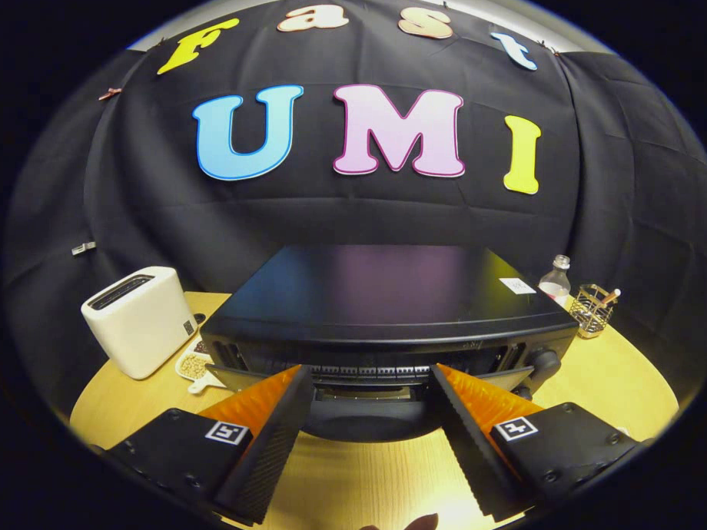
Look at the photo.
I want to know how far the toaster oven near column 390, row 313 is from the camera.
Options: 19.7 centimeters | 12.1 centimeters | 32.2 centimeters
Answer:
19.7 centimeters
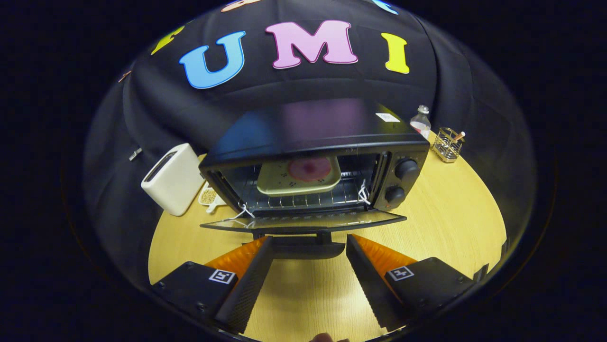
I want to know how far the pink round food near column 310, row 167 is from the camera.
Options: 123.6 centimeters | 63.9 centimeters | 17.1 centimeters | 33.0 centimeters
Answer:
33.0 centimeters
